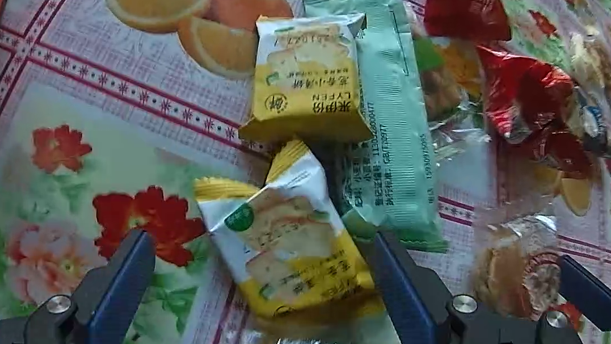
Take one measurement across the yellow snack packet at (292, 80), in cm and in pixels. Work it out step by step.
Actual span ~ 4.0 cm
Edge pixels: (253, 82), (359, 77)
Span in the image = sqrt((359 - 253)**2 + (82 - 77)**2) = 106 px
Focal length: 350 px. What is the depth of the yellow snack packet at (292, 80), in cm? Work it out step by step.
Depth = focal length * actual span / span in the image = 350 * 4.0 / 106 = 13.2 cm
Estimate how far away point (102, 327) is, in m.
0.07
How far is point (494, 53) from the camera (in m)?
0.16
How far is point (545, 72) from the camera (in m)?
0.13
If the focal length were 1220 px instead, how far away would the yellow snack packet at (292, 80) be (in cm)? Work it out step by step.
Depth = focal length * actual span / span in the image = 1220 * 4.0 / 106 = 46.0 cm
